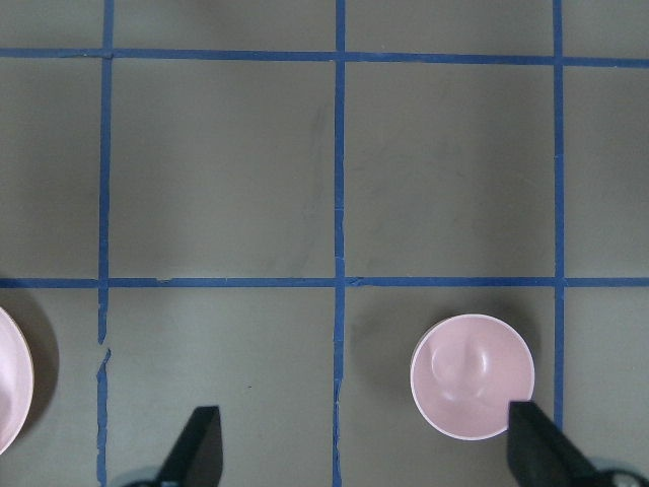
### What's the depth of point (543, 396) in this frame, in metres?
Looks like 0.50 m.

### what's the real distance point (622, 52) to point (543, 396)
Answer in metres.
Around 0.38 m.

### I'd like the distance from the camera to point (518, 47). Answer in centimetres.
50 cm, roughly.

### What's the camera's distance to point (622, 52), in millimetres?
Its depth is about 509 mm.

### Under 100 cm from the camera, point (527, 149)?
yes

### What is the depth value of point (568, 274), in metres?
Point (568, 274) sits about 0.50 m away.

